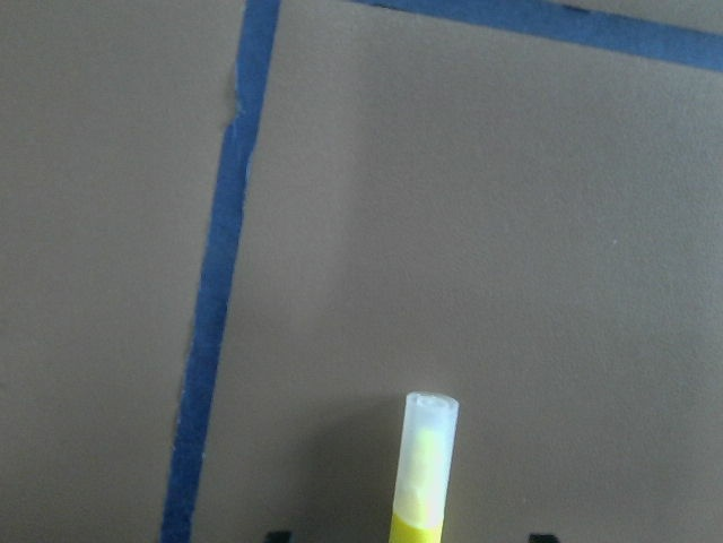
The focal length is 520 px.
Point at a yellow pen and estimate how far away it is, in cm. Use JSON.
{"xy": [425, 474], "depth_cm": 15.7}
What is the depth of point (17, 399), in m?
0.165
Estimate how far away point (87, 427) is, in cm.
16.5
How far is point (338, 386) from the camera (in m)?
0.163
